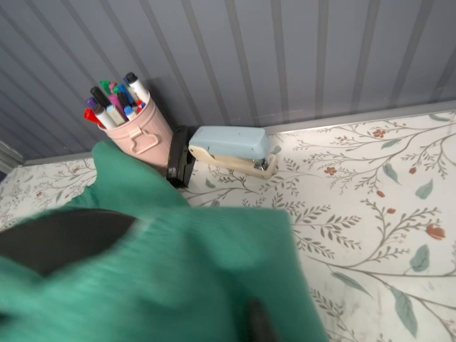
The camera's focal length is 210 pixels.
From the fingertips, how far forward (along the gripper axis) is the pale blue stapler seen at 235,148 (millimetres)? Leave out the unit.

237

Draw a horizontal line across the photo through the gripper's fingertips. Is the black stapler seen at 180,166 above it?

yes

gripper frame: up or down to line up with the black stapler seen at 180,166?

down

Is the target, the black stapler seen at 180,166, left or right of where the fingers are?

left

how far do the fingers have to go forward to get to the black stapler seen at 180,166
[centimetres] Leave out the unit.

26.6

